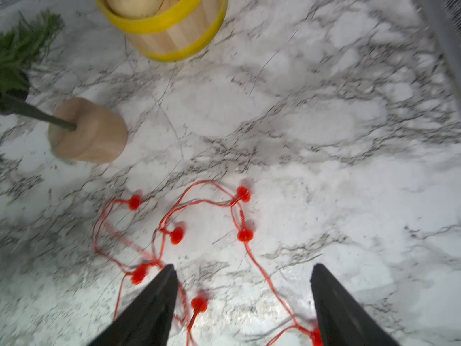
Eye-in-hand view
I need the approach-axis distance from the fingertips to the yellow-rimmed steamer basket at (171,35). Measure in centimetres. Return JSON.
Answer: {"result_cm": 22.0}
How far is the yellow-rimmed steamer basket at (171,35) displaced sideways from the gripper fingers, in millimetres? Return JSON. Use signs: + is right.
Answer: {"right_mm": -93}
